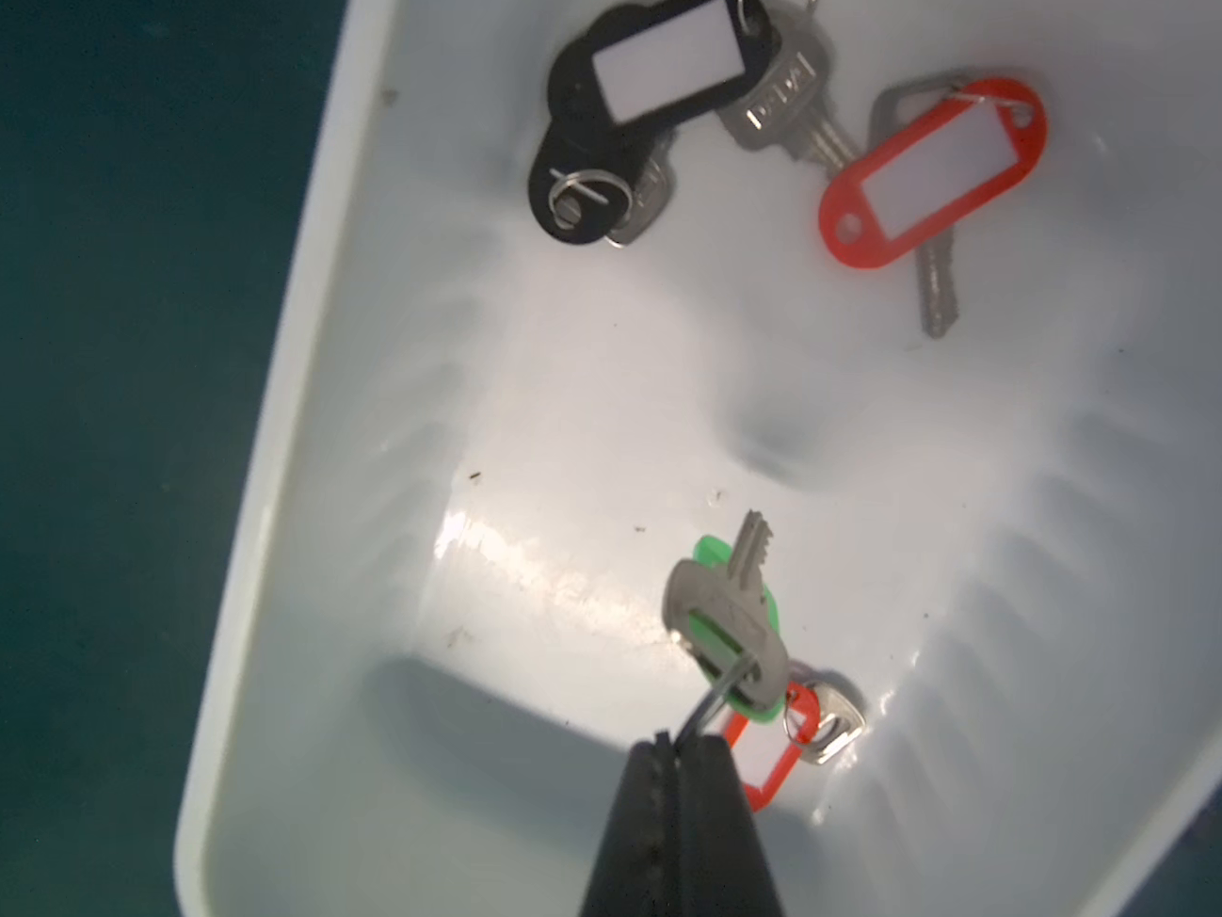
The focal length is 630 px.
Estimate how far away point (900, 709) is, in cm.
17.4
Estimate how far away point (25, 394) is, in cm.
16.7
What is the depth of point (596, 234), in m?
0.14
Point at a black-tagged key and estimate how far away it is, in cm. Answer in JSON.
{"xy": [667, 60], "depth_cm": 12.5}
